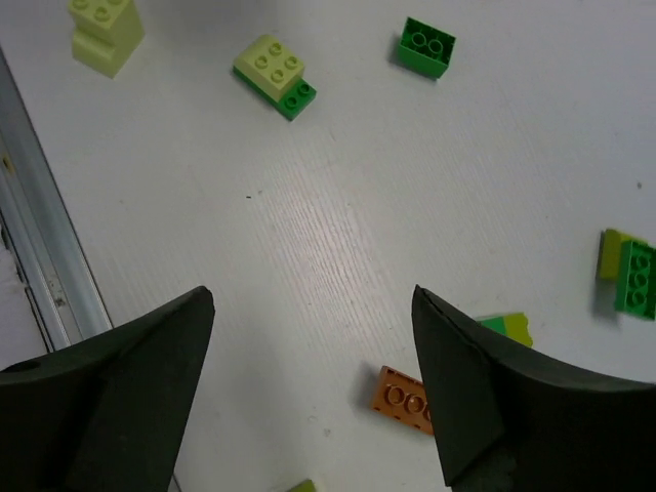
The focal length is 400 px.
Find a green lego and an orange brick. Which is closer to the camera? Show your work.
Green lego: at (424, 50), depth ≈ 34.9 cm
Orange brick: at (400, 399), depth ≈ 28.4 cm
Comparison: 28.4 < 34.9
Answer: orange brick
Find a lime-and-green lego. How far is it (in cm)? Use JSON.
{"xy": [108, 33], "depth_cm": 28.2}
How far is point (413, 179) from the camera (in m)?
0.345
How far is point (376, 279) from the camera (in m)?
0.325
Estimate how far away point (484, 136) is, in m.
0.366
